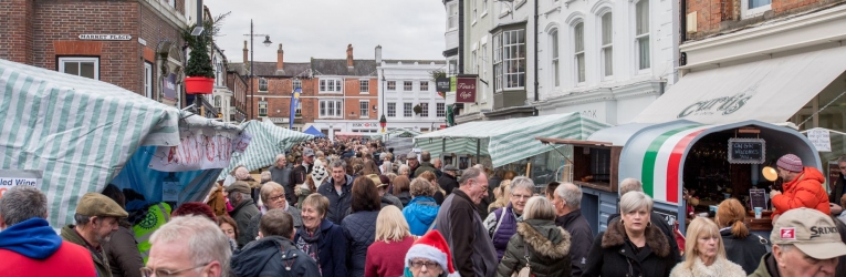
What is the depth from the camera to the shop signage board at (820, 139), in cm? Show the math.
Edge pixels: (807, 137), (830, 137)
Physical size across the view ~ 29.0 cm
Size in the image = 830 - 807 = 23 px
Focal length ~ 750 px
Depth = focal length * physical size / size in the image = 750 * 29.0 / 23 = 945.7 cm
